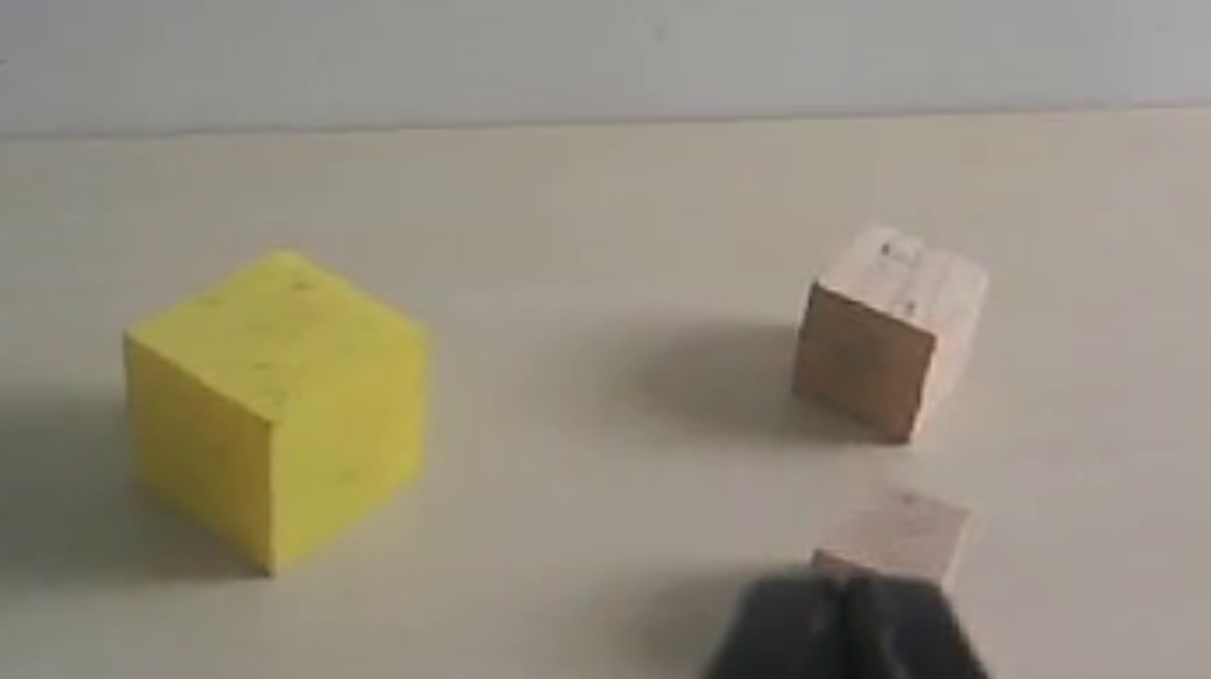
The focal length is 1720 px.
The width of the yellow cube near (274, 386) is 3.6 inches.
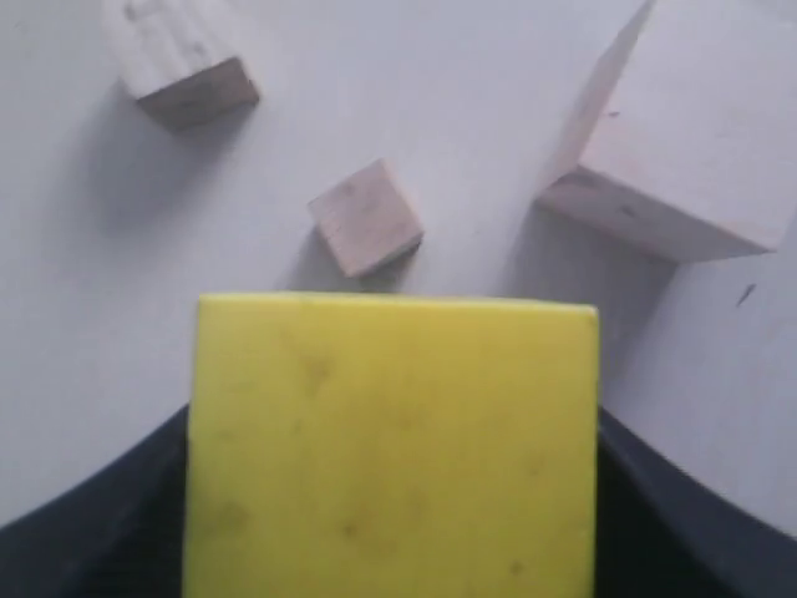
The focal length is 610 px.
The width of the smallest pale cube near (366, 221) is 1.5 inches.
